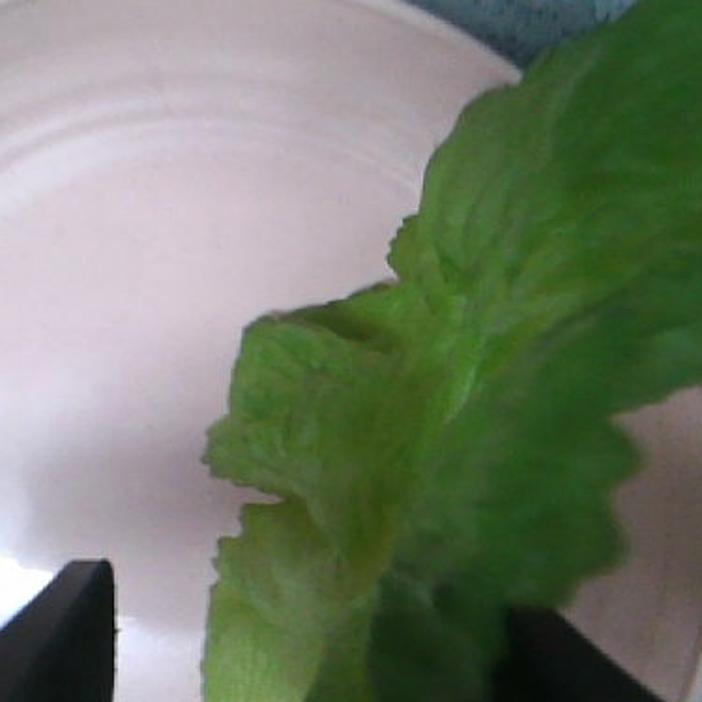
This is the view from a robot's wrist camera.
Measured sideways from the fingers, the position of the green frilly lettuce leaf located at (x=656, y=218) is 4 cm right.
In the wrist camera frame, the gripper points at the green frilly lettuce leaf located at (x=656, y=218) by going up.
